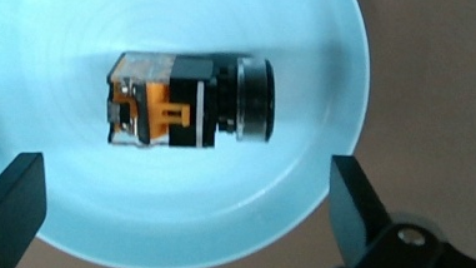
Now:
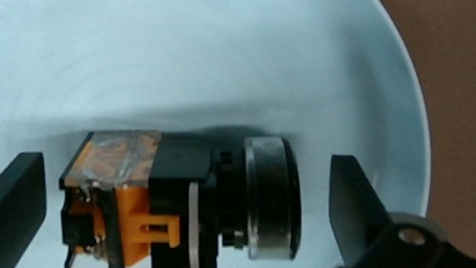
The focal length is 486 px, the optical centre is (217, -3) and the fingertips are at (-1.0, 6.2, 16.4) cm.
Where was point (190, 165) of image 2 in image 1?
[199, 70]
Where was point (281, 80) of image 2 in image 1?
[266, 19]
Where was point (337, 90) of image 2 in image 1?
[306, 29]
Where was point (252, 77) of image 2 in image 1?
[245, 15]
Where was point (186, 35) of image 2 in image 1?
out of view
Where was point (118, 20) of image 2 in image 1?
out of view
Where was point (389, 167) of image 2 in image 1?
[340, 87]
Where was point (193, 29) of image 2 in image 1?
out of view
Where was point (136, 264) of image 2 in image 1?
[158, 138]
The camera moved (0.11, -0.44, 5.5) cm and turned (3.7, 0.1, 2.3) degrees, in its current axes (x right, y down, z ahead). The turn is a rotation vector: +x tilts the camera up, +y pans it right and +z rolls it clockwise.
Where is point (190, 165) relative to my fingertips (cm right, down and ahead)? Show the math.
In image 1: (199, 70)
Lens distortion: small
With the camera's turn undone = (199, 70) rotated by (-3.7, -0.1, -2.3) degrees = (202, 103)
Parallax in y = 103 - 165 = -62 px
Pixels from centre = 103 - (-3) = 106 px
Depth = (focal length * move down - pixels from centre * move ahead) / parallax = (486 * (-0.44) - 106 * 5.5) / (-62) = (-213.84 - 583) / (-62) = -796.84 / (-62) = 12.9 cm
Right of the camera = (x - centre x) * depth / focal length = (190 - 217) * 12.9 / 486 = -0.7 cm
Down from the camera = (y - centre y) * depth / focal length = (165 - (-3)) * 12.9 / 486 = 4.5 cm
From the fingertips = (right, down, depth) - fingertips = (-0.7, 4.5, 12.9) - (-1.0, 6.2, 16.4) = (0.3, -1.7, -3.5) cm
Between the fingers? no
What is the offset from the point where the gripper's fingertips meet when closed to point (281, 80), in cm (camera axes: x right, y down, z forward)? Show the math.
In image 1: (266, 19)
Lens distortion: small
With the camera's turn undone = (266, 19) rotated by (-3.7, -0.1, -2.3) degrees = (267, 49)
Parallax in y = 49 - 80 = -31 px
Pixels from centre = 49 - (-3) = 52 px
Depth = (focal length * move down - pixels from centre * move ahead) / parallax = (486 * (-0.44) - 52 * 5.5) / (-31) = (-213.84 - 286) / (-31) = -499.84 / (-31) = 16.1 cm
Right of the camera = (x - centre x) * depth / focal length = (281 - 217) * 16.1 / 486 = 2.1 cm
Down from the camera = (y - centre y) * depth / focal length = (80 - (-3)) * 16.1 / 486 = 2.7 cm
From the fingertips = (right, down, depth) - fingertips = (2.1, 2.7, 16.1) - (-1.0, 6.2, 16.4) = (3.1, -3.5, -0.3) cm
Between the fingers? no
